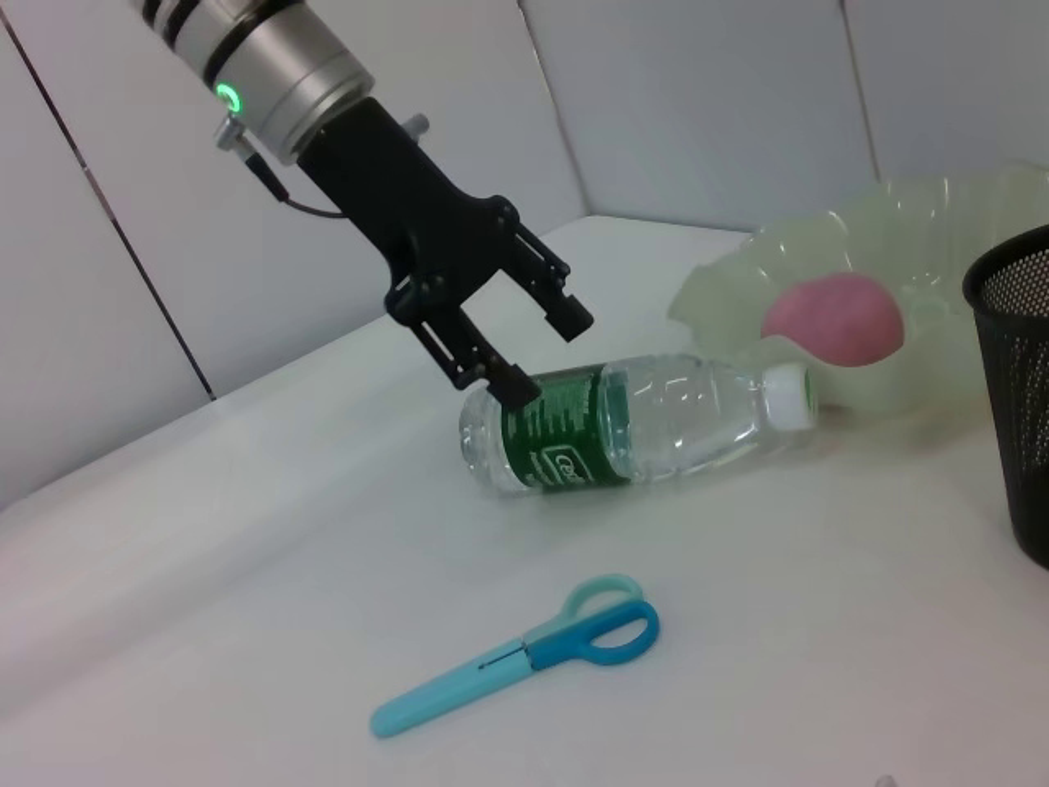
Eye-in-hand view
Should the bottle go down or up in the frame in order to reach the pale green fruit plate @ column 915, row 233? up
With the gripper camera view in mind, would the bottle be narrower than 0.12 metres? yes
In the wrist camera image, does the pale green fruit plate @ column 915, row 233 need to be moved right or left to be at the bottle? left
